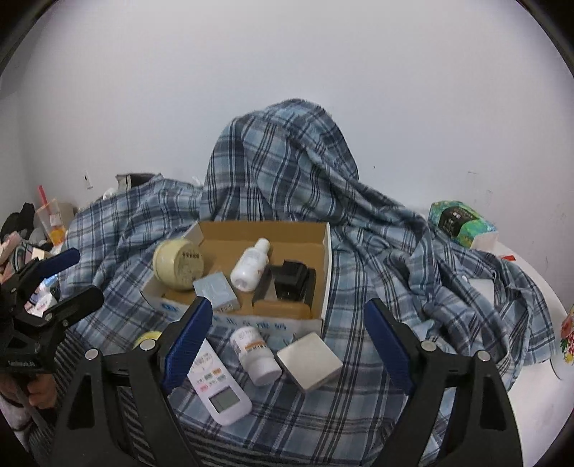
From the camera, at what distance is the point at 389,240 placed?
0.303m

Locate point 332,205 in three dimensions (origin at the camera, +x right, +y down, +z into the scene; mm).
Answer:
(78, -57, 360)

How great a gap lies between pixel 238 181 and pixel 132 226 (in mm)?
266

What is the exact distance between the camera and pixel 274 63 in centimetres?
34.9

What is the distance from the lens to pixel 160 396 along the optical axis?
0.144 feet

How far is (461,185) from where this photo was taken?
38.4 centimetres

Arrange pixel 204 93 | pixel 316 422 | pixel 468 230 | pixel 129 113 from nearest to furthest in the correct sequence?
pixel 316 422, pixel 468 230, pixel 204 93, pixel 129 113

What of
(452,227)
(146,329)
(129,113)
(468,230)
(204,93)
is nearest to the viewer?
(146,329)

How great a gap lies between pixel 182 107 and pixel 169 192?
232mm

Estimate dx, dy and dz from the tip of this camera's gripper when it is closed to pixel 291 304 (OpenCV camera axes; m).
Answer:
(0.005, 0.030, 0.091)

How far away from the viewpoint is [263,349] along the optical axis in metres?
0.191

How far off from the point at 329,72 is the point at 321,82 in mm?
29

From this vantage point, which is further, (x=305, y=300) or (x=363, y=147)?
(x=363, y=147)

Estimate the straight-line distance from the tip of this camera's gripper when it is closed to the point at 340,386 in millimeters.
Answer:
126

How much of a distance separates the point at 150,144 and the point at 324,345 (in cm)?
66.5

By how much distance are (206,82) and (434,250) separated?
57.0 cm

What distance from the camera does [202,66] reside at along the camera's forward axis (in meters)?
0.371

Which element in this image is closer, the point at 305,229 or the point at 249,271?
the point at 249,271

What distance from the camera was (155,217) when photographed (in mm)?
429

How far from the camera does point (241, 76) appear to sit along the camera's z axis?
37.7 cm

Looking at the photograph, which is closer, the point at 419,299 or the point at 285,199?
the point at 419,299

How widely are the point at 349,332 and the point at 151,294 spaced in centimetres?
26.7

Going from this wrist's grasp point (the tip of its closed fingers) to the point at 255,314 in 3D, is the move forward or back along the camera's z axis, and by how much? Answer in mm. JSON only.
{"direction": "forward", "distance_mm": 95}

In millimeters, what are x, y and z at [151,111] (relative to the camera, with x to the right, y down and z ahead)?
(-377, -360, 456)

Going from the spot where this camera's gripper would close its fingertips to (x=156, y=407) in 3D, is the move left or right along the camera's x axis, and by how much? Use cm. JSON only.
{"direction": "left", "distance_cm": 3.7}

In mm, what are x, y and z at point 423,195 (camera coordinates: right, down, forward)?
(316, -101, 431)

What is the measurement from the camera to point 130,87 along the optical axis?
16.34 inches
